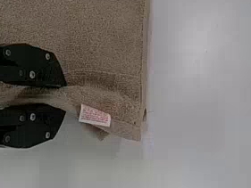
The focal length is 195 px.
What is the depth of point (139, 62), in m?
0.23
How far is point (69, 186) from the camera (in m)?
0.18
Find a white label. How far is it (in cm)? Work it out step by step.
Pixel: (95, 116)
Edges: (79, 112), (110, 120)
Apparent size = √((110 − 79)² + (120 − 112)²) = 32 px
Real size ≈ 2.9 cm
Depth = focal length × real size ÷ apparent size = 195 × 2.9 ÷ 32 = 17.7 cm
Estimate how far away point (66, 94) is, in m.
0.18
